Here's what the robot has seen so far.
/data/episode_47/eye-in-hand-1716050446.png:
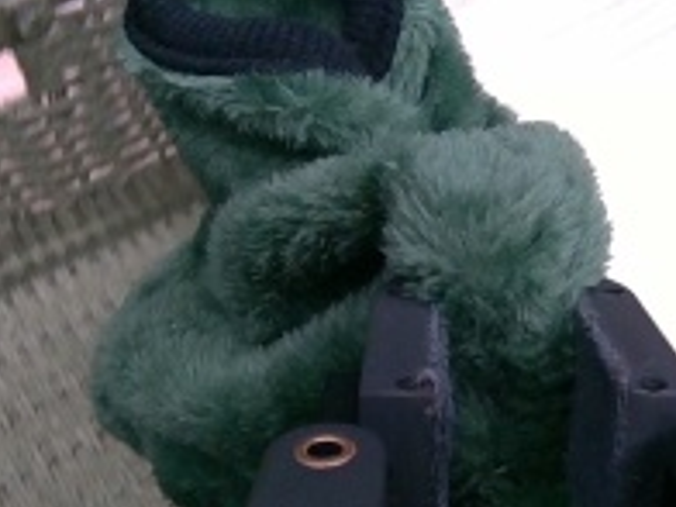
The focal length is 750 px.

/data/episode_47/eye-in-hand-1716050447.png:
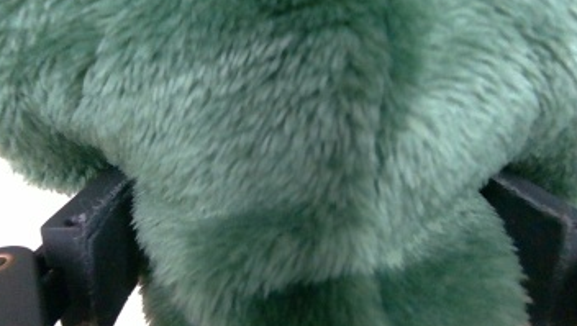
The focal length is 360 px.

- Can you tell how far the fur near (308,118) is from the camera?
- ~2.6 inches
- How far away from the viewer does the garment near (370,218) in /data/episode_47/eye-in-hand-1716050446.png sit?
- ~4.3 inches
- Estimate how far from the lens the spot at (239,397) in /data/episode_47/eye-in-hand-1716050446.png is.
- ~4.8 inches
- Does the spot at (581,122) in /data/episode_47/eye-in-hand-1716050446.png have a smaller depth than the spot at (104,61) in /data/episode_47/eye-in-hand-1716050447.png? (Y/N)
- N
